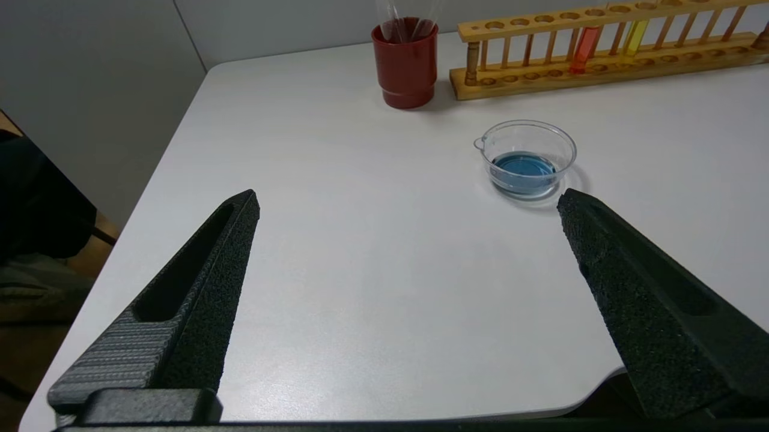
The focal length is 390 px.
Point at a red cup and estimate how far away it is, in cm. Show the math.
Pixel: (407, 69)
Endpoints: (376, 67), (436, 66)
Size in pixels = √((436 - 376)² + (67 - 66)²) = 60 px
Real size ≈ 7.3 cm
Distance = focal length × real size / size in pixels = 390 × 7.3 / 60 = 47.5 cm
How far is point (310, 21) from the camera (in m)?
0.642
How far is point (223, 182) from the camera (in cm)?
44.3
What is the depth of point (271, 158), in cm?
46.4
